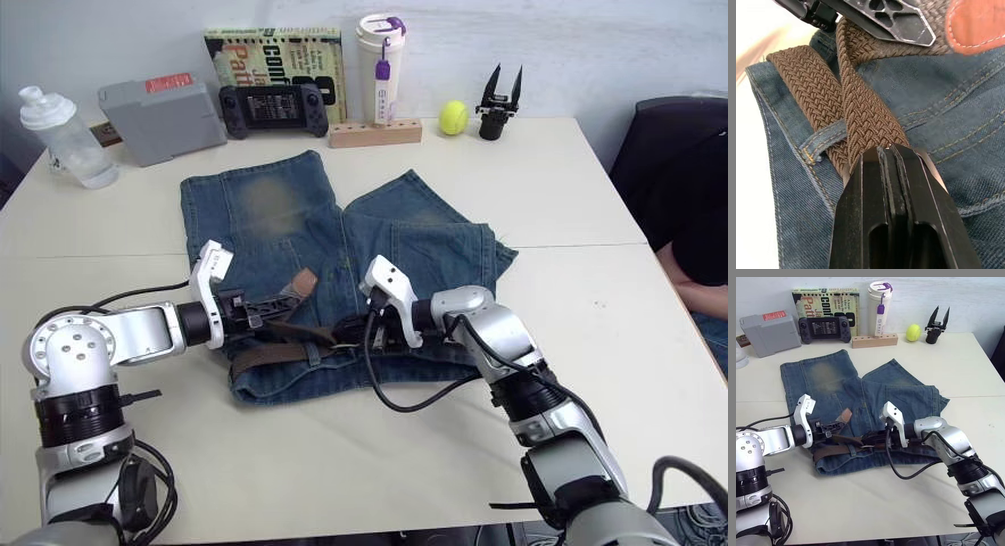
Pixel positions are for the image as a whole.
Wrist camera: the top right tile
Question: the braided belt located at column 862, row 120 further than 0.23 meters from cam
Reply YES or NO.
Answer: NO.

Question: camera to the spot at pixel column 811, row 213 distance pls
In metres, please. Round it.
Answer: 0.11

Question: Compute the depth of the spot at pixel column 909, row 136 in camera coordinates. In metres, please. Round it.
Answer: 0.12

